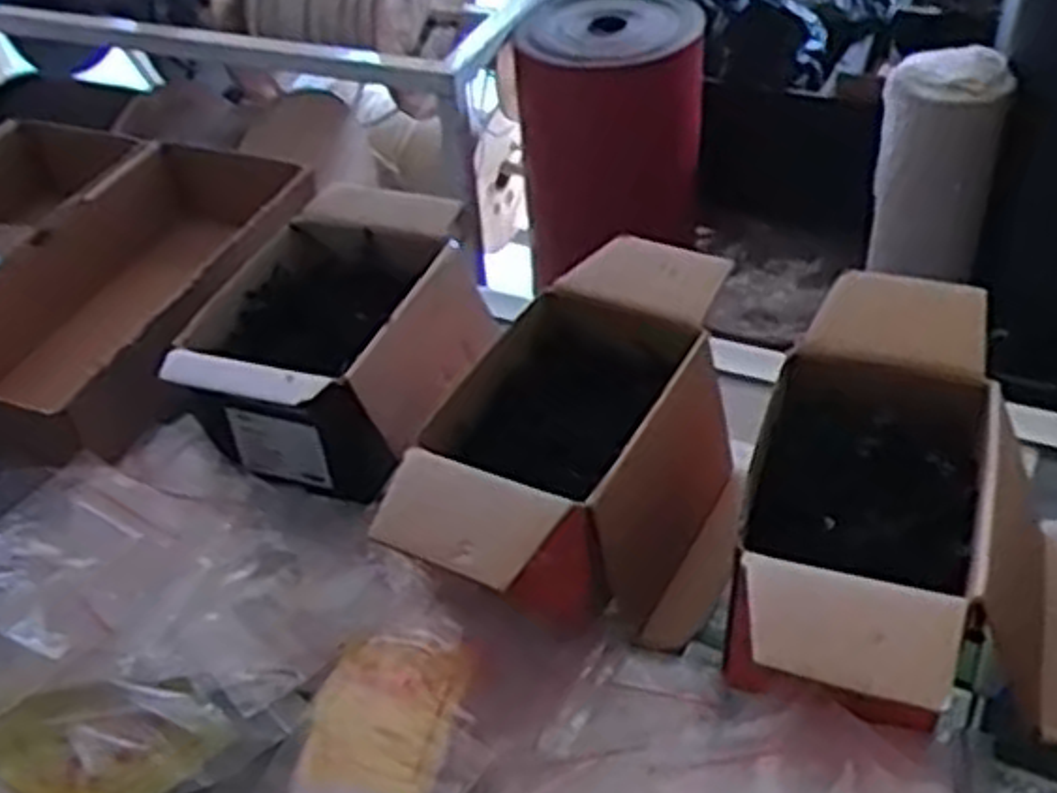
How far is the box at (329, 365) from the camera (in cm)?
58.9
